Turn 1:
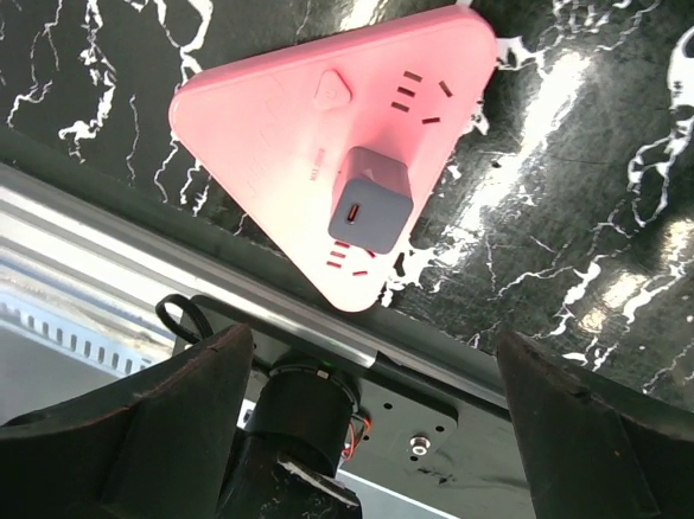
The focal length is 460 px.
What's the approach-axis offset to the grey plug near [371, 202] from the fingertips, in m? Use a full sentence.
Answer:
Counting only the direction the gripper points, the grey plug near [371, 202] is ahead of the jaw tips by 0.053 m.
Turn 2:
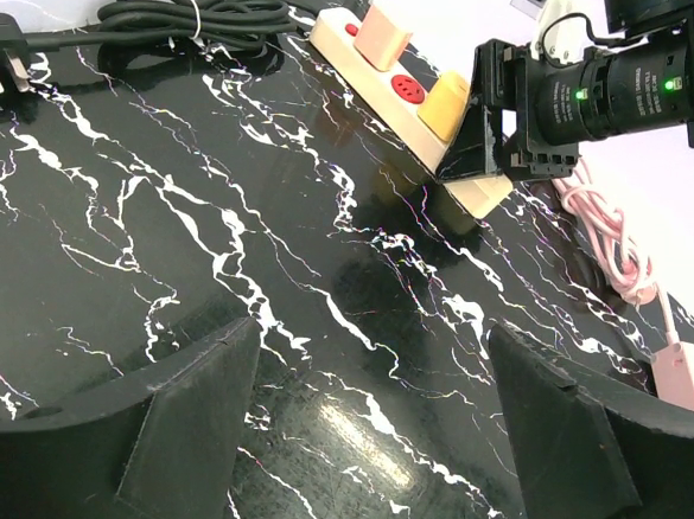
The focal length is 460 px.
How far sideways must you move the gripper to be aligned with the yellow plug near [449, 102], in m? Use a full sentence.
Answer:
Relative to the jaws, the side-to-side position of the yellow plug near [449, 102] is 0.059 m to the right.
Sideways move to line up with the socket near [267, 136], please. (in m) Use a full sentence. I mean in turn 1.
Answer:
To be in line with the socket near [267, 136], the fingertips should slide 0.046 m to the left.
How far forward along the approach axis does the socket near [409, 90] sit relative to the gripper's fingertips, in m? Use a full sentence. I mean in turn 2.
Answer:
Counting only the direction the gripper points, the socket near [409, 90] is ahead of the jaw tips by 0.338 m.
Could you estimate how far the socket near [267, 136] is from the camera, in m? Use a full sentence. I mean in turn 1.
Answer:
The socket near [267, 136] lies at roughly 0.192 m from the camera.
